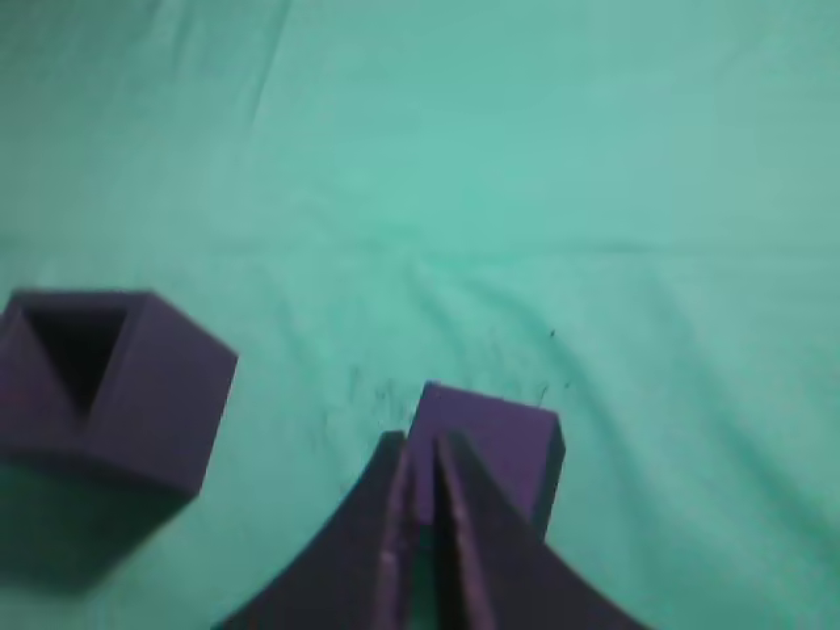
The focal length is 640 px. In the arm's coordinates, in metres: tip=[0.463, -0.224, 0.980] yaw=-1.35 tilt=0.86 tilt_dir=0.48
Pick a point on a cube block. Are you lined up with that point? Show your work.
Cube block: pixel (491, 433)
Spot straight below the gripper: (511, 489)
Error right in the picture: about -0.007 m
Error up in the picture: about 0.021 m
Picture right, in the arm's axes = (cos(yaw), sin(yaw)) = (cos(-1.35), sin(-1.35)) = (0.219, -0.976)
Picture up, in the arm's axes = (-sin(yaw), cos(yaw)) = (0.976, 0.219)
Move = error right * picture right + error up * picture up = -0.007 * (0.219, -0.976) + 0.021 * (0.976, 0.219) = (0.019, 0.011) m
Target = tip + move = (0.463, -0.224) + (0.019, 0.011) = (0.482, -0.213) m
Length of the move = sqrt(0.019^2 + 0.011^2) = 0.022 m
Lined up (within 0.02 m)? 0.022 >= 0.02, so no
